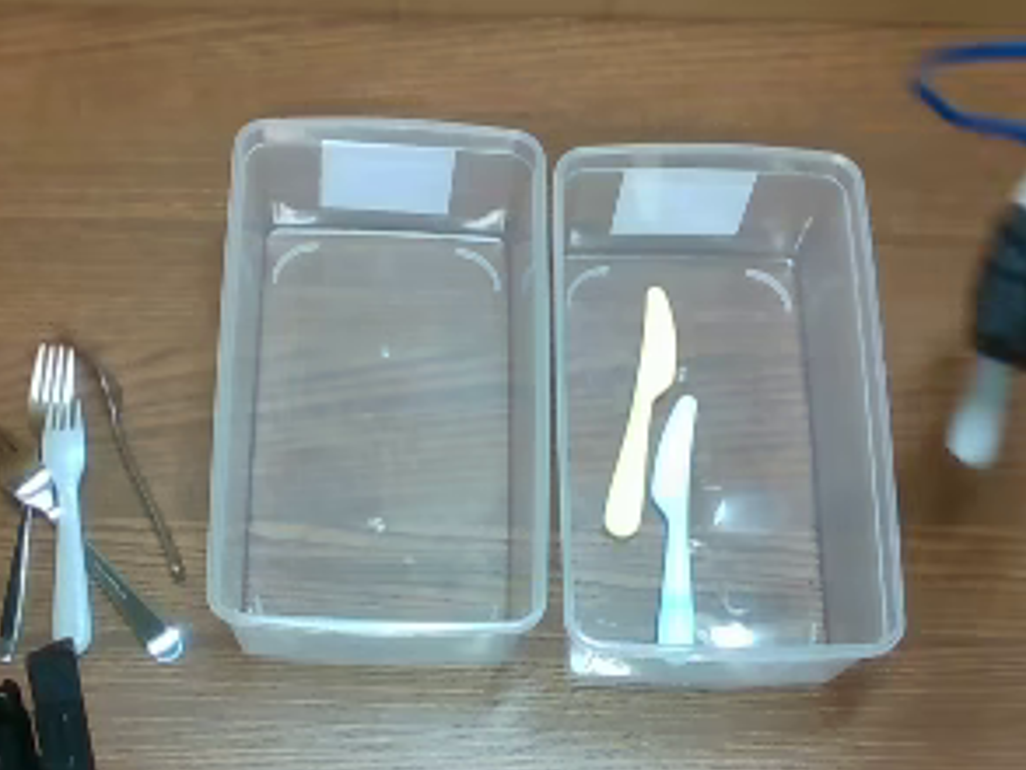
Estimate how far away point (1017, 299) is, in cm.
76.4
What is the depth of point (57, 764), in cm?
69.1
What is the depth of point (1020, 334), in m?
0.763
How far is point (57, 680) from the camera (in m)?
0.682
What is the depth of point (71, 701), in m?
0.683
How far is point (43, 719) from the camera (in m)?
0.682
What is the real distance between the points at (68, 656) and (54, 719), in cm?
2.8
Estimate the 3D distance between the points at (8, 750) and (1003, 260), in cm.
51.3
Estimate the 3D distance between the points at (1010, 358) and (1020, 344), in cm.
1.8
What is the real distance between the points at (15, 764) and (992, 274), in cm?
50.6
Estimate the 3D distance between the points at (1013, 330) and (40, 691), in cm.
48.2
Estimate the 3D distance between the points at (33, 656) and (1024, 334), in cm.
48.4
